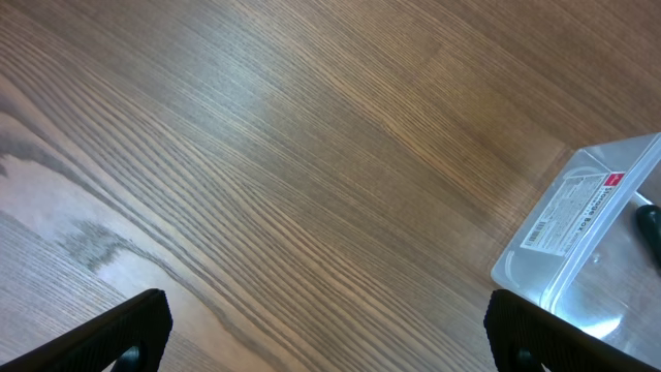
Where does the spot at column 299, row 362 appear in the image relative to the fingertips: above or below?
The spot at column 299, row 362 appears below the fingertips in the image.
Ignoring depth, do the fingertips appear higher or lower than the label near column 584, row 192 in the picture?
In the picture, the fingertips appear lower than the label near column 584, row 192.
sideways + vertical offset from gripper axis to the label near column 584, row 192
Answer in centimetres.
Move 20.6 cm to the right and 5.0 cm down.
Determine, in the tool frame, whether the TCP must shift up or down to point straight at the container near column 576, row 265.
It's down in the gripper's frame.
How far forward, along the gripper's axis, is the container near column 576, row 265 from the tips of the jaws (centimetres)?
Something like 9.9 cm.
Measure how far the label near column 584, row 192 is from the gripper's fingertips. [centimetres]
The gap is 27.1 cm.
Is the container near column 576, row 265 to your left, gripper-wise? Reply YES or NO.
NO
